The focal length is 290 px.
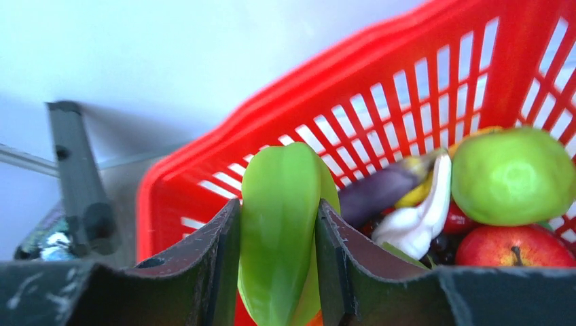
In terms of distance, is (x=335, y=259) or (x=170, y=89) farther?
(x=170, y=89)

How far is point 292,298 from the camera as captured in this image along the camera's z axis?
4.78 inches

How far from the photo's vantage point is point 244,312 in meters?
0.24

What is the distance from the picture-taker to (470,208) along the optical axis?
0.22 meters

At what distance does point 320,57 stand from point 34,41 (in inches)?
16.65

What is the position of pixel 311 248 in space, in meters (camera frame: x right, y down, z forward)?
(0.010, 0.036, 0.127)

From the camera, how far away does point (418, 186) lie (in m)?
0.27

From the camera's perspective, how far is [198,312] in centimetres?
6.4

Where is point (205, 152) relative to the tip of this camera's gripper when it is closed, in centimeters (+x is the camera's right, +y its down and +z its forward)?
(-5.8, -3.0, 7.2)

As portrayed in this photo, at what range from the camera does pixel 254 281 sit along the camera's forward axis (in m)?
0.13

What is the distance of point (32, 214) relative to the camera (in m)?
0.73

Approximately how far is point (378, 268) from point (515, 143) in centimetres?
19.4

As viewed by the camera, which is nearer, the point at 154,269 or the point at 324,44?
the point at 154,269

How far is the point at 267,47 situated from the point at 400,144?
223mm

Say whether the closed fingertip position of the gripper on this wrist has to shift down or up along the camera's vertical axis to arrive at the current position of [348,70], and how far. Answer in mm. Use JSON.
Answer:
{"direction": "up", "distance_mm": 81}

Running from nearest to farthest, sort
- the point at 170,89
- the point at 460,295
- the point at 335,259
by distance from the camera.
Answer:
1. the point at 460,295
2. the point at 335,259
3. the point at 170,89

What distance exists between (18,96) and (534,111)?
28.63 inches

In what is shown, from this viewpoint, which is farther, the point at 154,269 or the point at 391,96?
the point at 391,96

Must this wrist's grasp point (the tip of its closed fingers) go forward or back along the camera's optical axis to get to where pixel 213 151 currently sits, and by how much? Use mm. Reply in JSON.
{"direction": "forward", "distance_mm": 71}

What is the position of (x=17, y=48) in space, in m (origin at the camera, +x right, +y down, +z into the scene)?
(-0.376, -0.162, 0.404)

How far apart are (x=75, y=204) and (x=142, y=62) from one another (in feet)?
0.70

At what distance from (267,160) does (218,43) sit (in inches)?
11.56

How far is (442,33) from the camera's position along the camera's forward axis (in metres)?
0.17

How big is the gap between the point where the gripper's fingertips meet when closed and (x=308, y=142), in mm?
100

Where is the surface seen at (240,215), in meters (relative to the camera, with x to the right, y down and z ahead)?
(-0.022, 0.023, 0.136)

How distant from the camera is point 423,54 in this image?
186 mm

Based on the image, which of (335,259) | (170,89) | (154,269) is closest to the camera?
(154,269)
